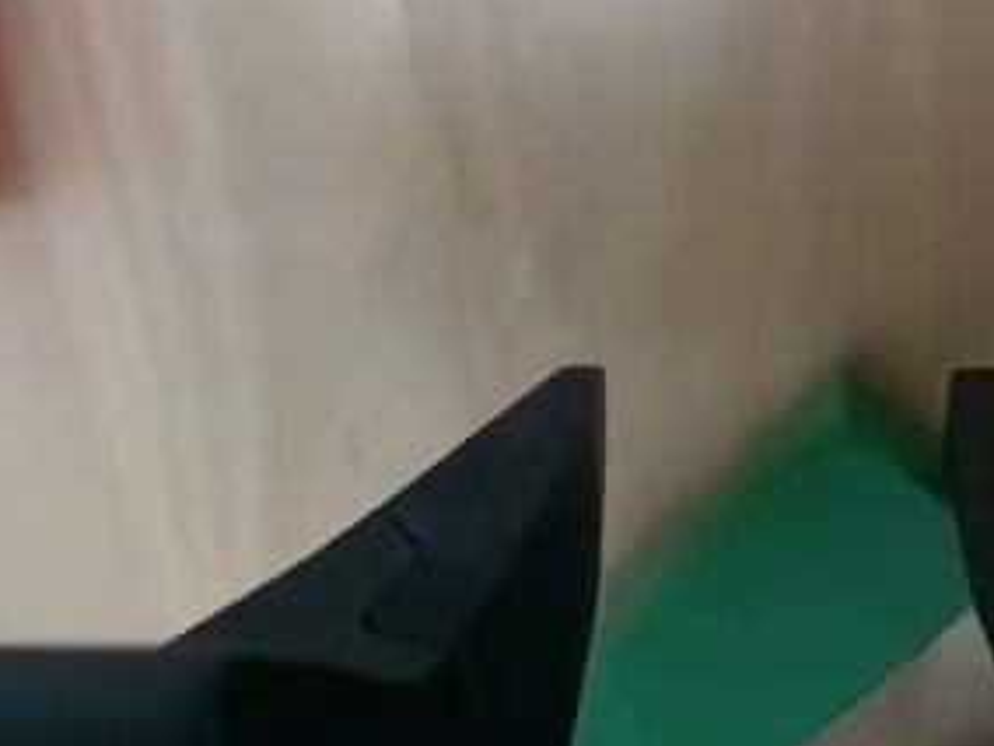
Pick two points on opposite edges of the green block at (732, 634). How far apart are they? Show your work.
True size ≈ 2.8 cm
Edges: (644, 544), (822, 727)
Size in the image = √((822 - 644)² + (727 - 544)²) = 255 px
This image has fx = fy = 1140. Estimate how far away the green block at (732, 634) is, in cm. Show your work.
Distance from the camera = focal length · true size / size in the image = 1140 · 2.8 / 255 = 12.5 cm
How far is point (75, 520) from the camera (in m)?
0.14
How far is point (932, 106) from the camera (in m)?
0.11
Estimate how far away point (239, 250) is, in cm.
12.6
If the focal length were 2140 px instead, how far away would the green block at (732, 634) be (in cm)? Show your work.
Distance from the camera = focal length · true size / size in the image = 2140 · 2.8 / 255 = 23.5 cm
